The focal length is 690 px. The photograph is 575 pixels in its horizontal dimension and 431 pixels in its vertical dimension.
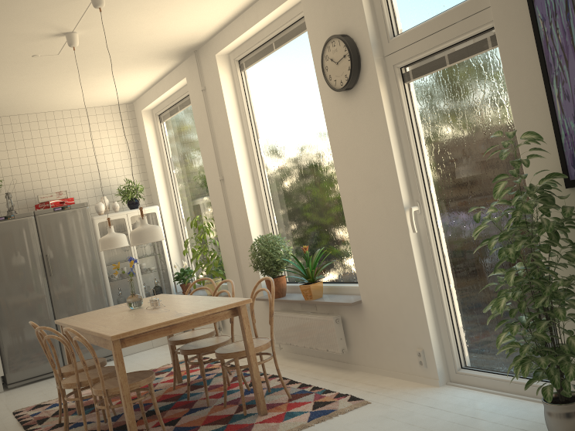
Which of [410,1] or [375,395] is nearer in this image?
[410,1]

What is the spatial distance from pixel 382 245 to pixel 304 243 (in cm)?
133

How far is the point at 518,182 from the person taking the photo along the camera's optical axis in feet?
9.53

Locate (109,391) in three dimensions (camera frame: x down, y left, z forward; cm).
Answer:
(105, 106, 412)

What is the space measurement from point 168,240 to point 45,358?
75.3 inches

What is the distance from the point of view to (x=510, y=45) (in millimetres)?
3294

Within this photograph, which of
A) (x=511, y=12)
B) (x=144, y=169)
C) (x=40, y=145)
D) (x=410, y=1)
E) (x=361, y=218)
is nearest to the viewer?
(x=511, y=12)

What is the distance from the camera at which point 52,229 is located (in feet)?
24.1

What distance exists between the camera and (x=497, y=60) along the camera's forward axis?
3.53 meters

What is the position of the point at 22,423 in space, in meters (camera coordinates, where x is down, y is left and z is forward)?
(1.64, 2.09, 5.44)

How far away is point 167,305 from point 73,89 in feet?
10.7

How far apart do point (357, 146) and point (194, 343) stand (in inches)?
75.2

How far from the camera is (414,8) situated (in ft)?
13.1

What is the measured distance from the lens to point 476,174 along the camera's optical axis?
3.81m

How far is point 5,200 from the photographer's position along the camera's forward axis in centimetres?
763

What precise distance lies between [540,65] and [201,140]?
164 inches

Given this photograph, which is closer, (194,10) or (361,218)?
(361,218)

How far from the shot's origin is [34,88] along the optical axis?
22.0 feet

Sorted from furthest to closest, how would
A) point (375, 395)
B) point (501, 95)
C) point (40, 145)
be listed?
point (40, 145), point (375, 395), point (501, 95)

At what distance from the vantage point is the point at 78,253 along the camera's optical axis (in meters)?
7.45

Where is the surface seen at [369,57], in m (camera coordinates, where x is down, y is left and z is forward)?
(-0.99, -0.51, 4.26)

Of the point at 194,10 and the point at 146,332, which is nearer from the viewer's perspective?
the point at 146,332

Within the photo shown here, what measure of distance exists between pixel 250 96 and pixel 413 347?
2.80 m
